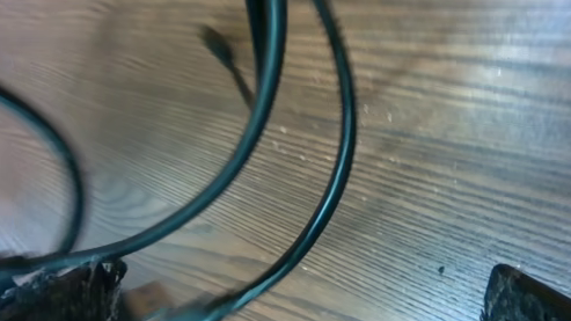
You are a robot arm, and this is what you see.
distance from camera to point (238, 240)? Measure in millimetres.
254
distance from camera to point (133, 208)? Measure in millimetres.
339
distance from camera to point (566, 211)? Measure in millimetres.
132
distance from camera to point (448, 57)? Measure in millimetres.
149
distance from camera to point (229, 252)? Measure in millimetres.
263
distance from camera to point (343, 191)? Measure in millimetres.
194
